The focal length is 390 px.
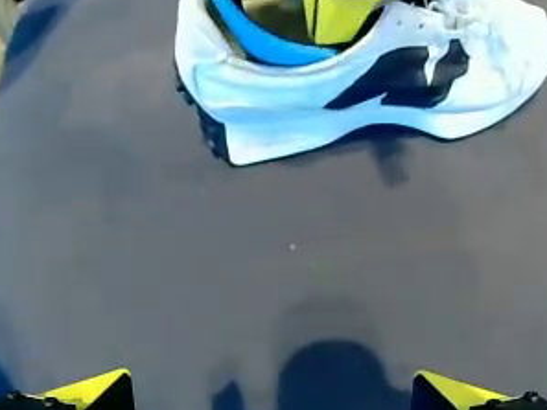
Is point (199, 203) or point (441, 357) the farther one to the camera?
point (199, 203)

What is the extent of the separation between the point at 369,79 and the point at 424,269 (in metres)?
0.124

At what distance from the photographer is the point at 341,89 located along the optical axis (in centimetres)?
21.9

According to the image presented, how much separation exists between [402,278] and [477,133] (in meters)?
0.127

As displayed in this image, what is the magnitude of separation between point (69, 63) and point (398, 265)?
36.7cm

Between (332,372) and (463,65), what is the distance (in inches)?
8.50

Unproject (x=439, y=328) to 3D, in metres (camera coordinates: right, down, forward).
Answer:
(0.106, 0.077, 0.222)

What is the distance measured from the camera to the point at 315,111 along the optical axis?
24.0 cm

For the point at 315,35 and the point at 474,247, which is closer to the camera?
the point at 315,35

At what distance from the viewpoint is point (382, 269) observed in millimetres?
239

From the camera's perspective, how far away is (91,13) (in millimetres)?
371

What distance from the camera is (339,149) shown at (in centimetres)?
27.0

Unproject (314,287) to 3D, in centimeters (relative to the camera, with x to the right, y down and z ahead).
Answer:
(2.6, 5.3, 24.2)

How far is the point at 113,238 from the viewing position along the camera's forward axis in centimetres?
27.4

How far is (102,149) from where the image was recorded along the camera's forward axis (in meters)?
0.302

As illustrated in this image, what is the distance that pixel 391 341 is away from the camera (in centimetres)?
22.4

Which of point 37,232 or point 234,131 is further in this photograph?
point 37,232

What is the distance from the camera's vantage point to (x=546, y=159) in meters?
0.246

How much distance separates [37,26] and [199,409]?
0.470 m

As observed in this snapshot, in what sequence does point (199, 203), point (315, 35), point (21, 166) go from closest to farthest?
point (315, 35)
point (199, 203)
point (21, 166)

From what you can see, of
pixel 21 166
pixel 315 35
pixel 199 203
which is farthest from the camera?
pixel 21 166

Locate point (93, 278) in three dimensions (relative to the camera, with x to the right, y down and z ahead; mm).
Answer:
(-136, 53, 266)

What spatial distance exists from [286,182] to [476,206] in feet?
0.441
